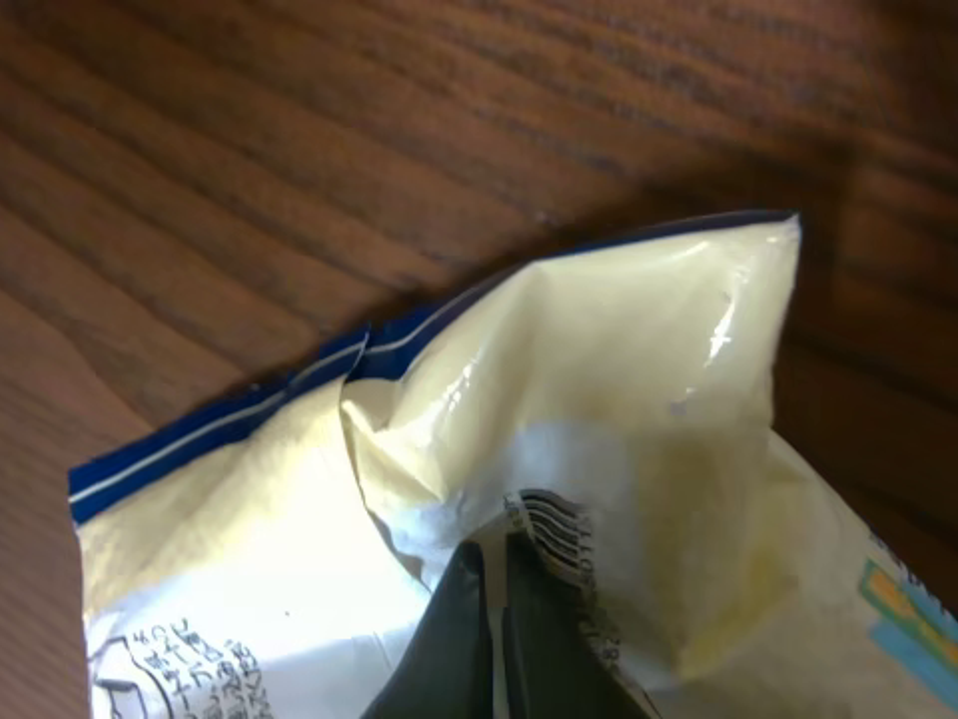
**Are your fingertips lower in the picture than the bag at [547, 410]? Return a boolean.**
true

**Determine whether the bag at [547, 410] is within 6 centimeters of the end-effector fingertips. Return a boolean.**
true

